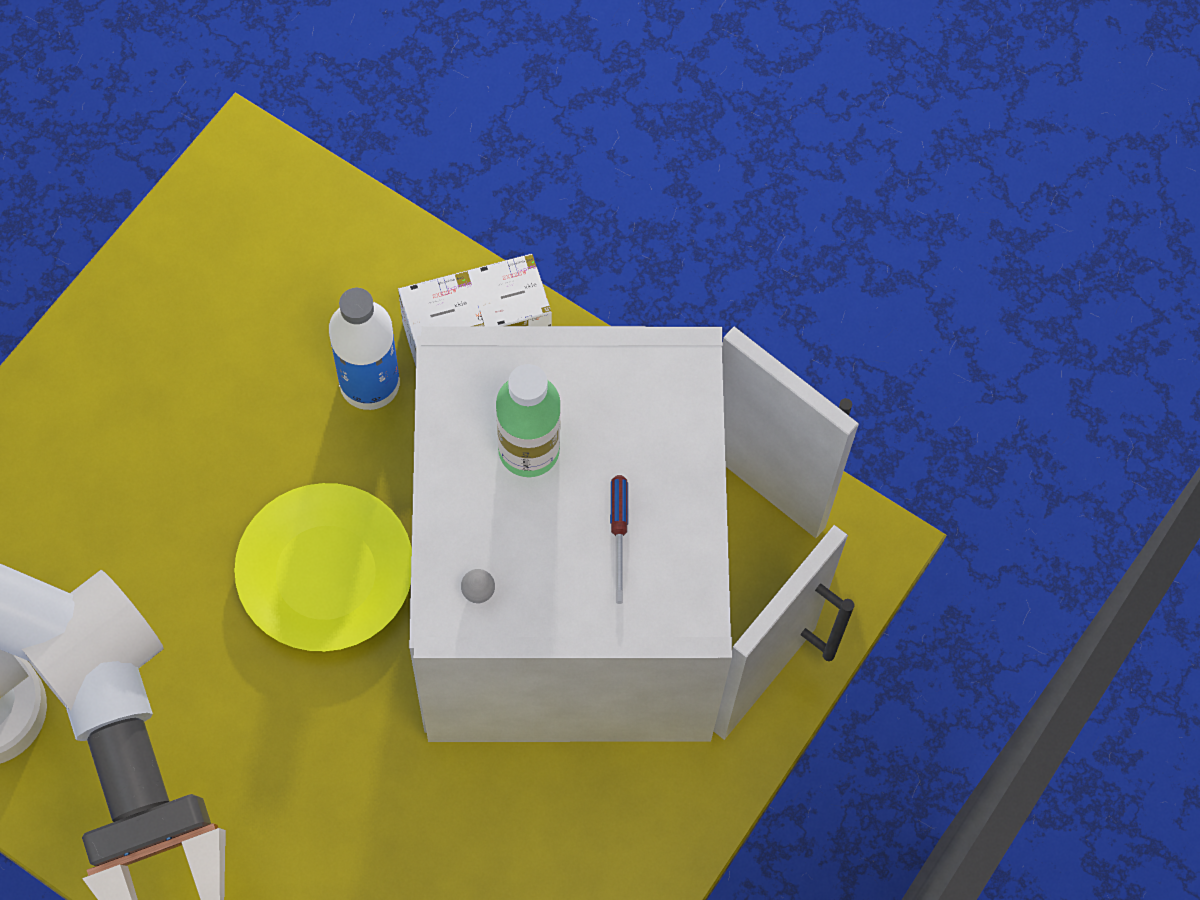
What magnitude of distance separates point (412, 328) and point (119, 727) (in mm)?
523

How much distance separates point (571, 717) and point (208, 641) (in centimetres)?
35.1

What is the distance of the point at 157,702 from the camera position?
2.093 metres

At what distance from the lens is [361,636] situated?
2.100 meters

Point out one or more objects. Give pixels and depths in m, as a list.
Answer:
- ball (477, 586): 1.847 m

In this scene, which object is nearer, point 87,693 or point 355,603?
point 87,693

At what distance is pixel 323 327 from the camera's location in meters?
2.238

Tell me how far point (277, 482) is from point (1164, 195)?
1659 mm

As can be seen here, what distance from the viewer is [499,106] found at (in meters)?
3.374

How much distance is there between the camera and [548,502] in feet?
6.248

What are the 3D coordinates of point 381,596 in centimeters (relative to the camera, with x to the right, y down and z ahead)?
(-19.9, 13.4, 212.5)

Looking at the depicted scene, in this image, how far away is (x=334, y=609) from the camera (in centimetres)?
212.6

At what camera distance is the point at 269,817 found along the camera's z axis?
80.94 inches

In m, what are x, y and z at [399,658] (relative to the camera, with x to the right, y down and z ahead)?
(-0.182, 0.189, 2.114)

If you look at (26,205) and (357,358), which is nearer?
(357,358)

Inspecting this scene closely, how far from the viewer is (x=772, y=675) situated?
6.833ft

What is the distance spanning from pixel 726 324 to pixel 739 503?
1.095 metres

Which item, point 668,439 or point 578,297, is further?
point 578,297
